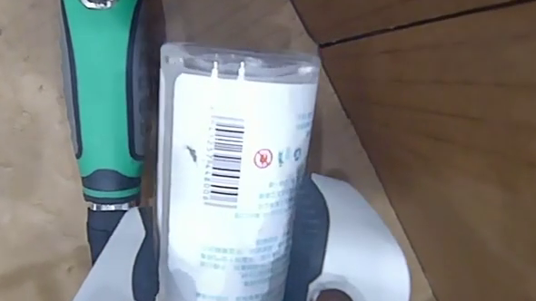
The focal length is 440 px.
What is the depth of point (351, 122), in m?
0.187
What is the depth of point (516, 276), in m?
0.110
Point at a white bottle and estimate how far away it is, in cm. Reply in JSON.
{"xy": [236, 117], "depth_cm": 10.8}
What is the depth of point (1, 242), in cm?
19.1
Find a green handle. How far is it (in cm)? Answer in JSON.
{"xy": [103, 51], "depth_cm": 14.5}
